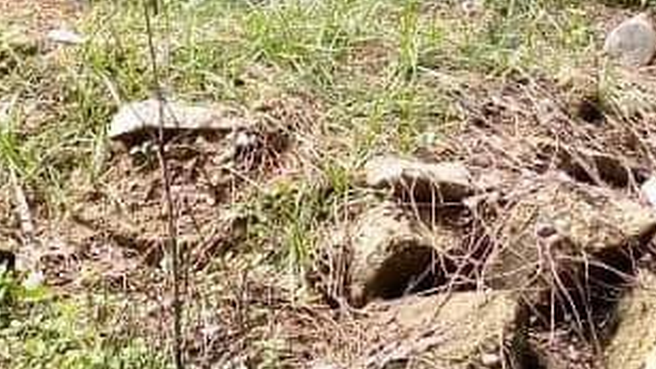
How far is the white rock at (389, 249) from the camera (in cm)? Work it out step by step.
Edges: (338, 260), (438, 260)
Actual size ≈ 21.4 cm
Size in pixels = 438 − 338 = 100 px
Focal length ≈ 2270 px
Distance from the camera = focal length × actual size / size in pixels = 2270 × 21.4 / 100 = 485.8 cm
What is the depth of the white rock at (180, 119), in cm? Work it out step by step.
Edges: (106, 124), (251, 116)
Actual size ≈ 33.9 cm
Size in pixels = √((251 − 106)² + (124 − 116)²) = 145 px
Distance from the camera = focal length × actual size / size in pixels = 2270 × 33.9 / 145 = 530.7 cm
